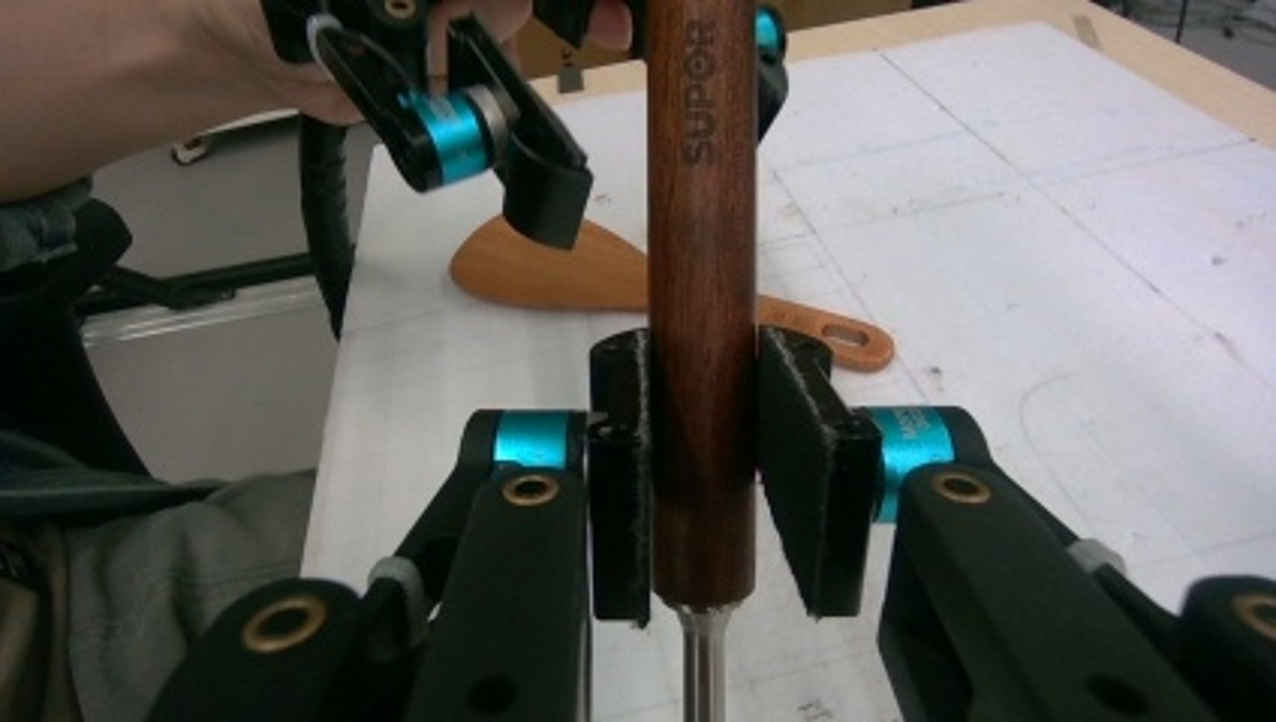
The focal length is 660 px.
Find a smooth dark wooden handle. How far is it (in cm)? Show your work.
Location: (702, 52)
Edges: (651, 303), (753, 303)
Size in the image = 753 - 651 = 102 px
Physical size ≈ 1.5 cm
Depth = focal length · physical size / size in the image = 660 · 1.5 / 102 = 9.7 cm
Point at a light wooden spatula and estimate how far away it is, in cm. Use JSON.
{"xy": [513, 272], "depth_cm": 33.5}
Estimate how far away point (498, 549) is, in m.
0.060
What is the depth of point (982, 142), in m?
0.385
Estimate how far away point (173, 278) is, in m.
1.392
